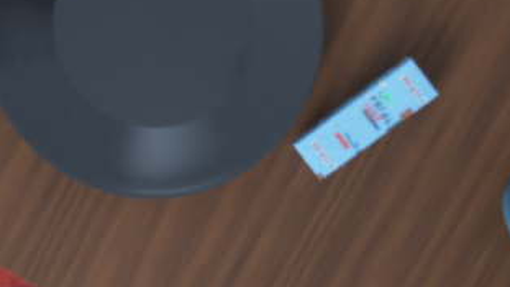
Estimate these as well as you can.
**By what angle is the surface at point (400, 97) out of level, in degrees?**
0

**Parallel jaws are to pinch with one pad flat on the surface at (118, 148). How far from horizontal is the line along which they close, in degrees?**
69

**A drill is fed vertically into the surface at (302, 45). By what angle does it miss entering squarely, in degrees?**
25

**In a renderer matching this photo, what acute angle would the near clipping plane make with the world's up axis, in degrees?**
78

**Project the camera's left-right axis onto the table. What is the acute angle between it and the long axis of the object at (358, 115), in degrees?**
38

